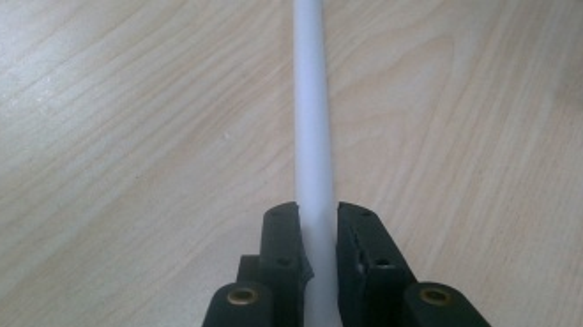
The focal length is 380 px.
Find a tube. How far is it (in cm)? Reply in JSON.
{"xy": [315, 133], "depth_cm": 13.1}
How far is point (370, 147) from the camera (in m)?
0.135
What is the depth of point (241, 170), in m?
0.127
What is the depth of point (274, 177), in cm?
12.5
